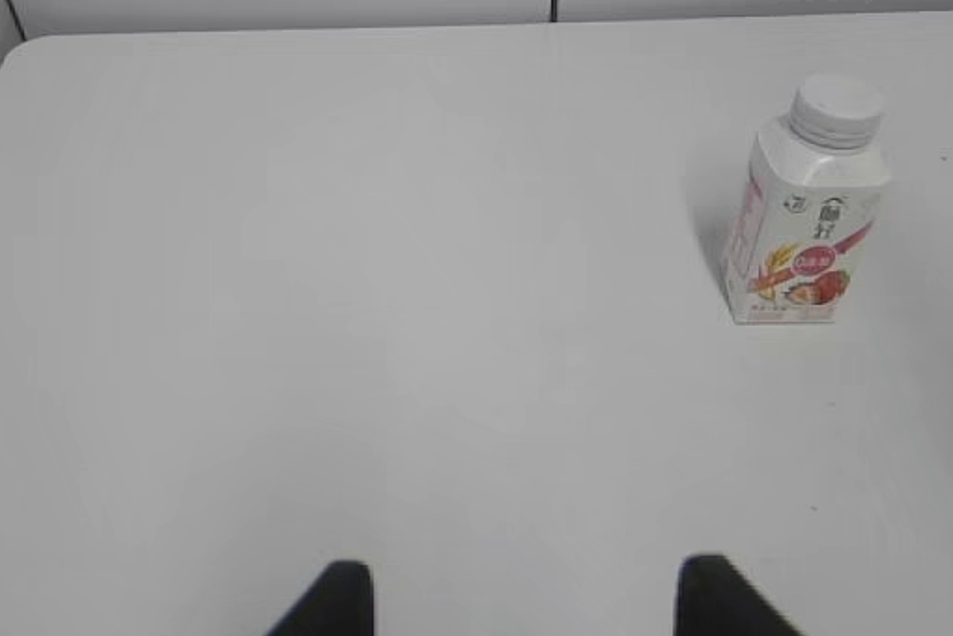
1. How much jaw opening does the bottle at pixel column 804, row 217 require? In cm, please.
5.9 cm
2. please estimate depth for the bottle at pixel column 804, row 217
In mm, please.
426 mm
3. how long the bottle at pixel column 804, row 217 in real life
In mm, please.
127 mm
